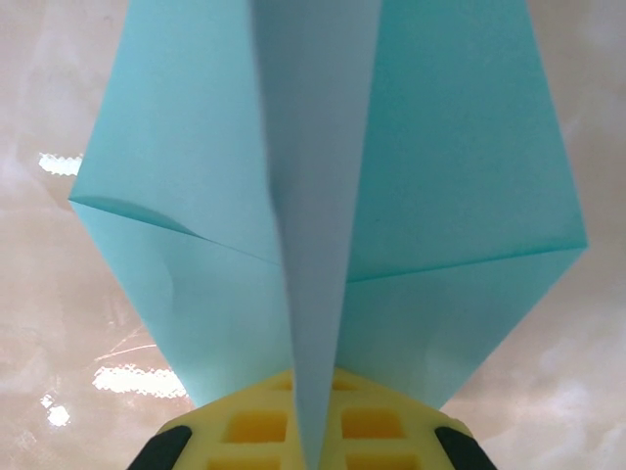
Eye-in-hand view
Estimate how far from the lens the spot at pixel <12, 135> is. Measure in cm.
About 7.8 centimetres

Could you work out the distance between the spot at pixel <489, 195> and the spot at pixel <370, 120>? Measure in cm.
About 2.9 centimetres

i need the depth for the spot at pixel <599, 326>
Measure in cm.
About 8.7 centimetres

